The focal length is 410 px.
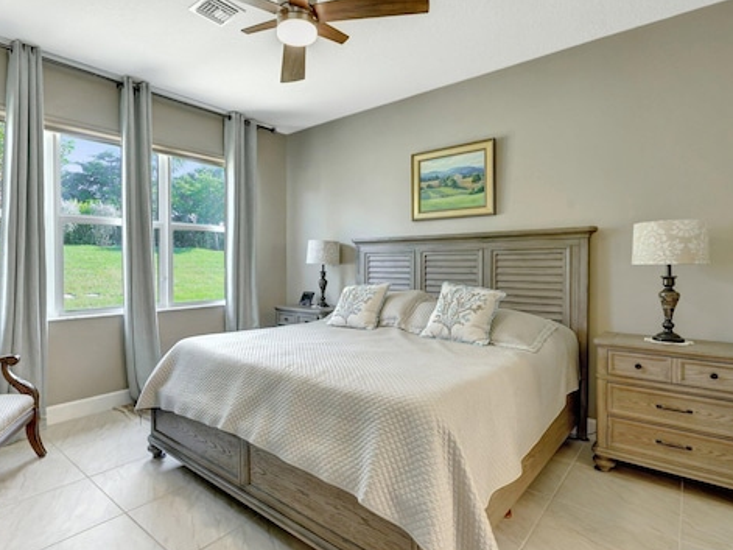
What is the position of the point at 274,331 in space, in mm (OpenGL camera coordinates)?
(-666, -403, -2906)

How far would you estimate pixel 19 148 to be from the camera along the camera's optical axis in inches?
104

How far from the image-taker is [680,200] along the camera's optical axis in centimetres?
273

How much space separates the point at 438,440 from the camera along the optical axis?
55.9 inches

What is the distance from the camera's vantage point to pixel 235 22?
8.29 feet

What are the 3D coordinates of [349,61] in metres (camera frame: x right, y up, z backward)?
(-0.14, 1.58, -3.07)

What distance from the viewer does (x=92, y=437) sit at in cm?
273

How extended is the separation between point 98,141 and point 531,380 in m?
3.62

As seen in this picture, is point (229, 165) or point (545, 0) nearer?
point (545, 0)

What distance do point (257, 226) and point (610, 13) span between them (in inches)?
131

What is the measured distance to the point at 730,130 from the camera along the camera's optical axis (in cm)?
260

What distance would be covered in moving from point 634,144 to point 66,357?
4.36 metres

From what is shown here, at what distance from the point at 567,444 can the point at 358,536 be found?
1938 millimetres

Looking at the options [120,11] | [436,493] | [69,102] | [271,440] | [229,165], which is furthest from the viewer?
[229,165]

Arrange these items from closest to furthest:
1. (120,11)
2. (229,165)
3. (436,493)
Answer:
1. (436,493)
2. (120,11)
3. (229,165)

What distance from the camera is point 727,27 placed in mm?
2612

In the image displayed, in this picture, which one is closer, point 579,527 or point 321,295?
point 579,527

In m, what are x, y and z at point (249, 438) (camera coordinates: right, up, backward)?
(-0.54, -0.75, -1.85)

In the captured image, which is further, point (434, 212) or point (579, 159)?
point (434, 212)

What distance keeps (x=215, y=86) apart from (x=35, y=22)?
4.21 feet

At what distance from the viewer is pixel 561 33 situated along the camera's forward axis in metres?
2.83

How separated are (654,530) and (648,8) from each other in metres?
2.81

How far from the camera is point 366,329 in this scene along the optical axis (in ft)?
10.1
